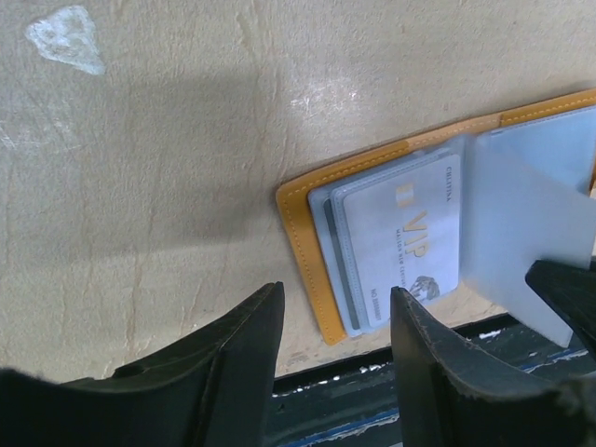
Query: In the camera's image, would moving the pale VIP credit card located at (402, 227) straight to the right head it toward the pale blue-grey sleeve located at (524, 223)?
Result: Yes
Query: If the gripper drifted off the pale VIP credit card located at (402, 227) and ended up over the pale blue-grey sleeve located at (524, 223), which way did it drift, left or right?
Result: Right
